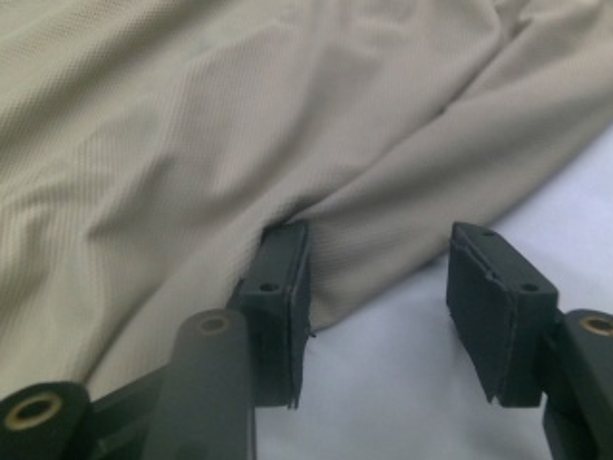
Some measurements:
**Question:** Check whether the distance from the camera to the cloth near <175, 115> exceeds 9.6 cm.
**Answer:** Yes.

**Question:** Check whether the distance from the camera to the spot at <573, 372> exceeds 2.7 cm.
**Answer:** Yes.

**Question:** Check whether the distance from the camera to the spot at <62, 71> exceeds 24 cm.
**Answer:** No.

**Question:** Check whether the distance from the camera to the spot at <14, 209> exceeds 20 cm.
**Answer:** No.

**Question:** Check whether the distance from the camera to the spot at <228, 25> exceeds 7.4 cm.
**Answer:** Yes.

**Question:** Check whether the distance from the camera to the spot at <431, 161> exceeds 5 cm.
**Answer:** Yes.

